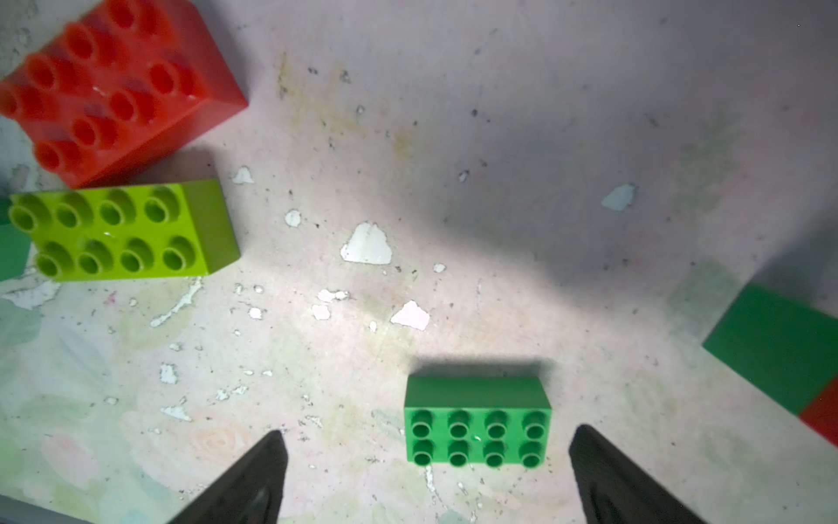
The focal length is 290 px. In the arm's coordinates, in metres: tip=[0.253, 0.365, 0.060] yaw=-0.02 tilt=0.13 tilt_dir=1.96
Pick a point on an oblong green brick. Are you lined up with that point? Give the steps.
Oblong green brick: pixel (478, 438)
Where the gripper would land: (430, 350)
Error right in the picture ~ 0.022 m
Error up in the picture ~ -0.028 m
Picture right, in the arm's axes = (cos(yaw), sin(yaw)) = (cos(-0.02), sin(-0.02)) = (1.000, -0.020)
Picture up, in the arm's axes = (-sin(yaw), cos(yaw)) = (0.020, 1.000)
Move = error right * picture right + error up * picture up = 0.022 * (1.000, -0.020) + (-0.028) * (0.020, 1.000) = (0.021, -0.028) m
New position = tip + move = (0.253, 0.365) + (0.021, -0.028) = (0.274, 0.337) m
Distance to move = sqrt(0.021**2 + (-0.028)**2) = 0.035 m
Lined up (within 0.02 m)? 0.035 >= 0.02, so no
